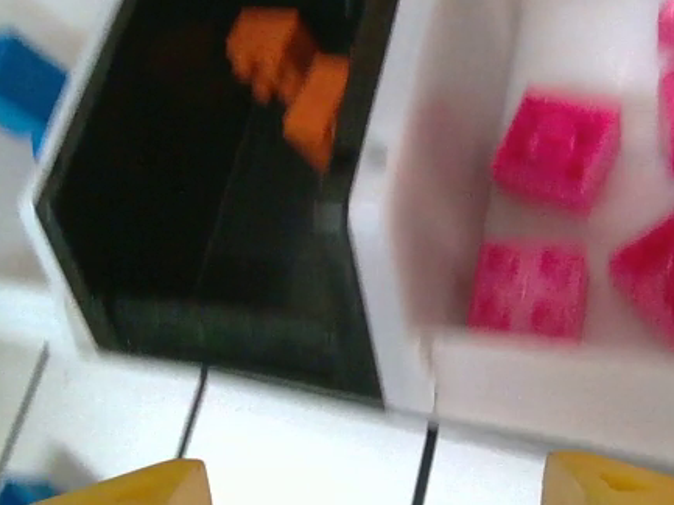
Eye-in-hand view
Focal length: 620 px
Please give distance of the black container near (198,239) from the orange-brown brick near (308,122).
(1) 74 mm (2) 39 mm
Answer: 1
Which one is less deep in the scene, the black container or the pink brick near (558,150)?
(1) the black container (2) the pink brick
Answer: 2
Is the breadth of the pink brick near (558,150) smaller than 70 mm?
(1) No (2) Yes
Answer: 2
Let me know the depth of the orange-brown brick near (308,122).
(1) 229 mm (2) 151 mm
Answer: 1
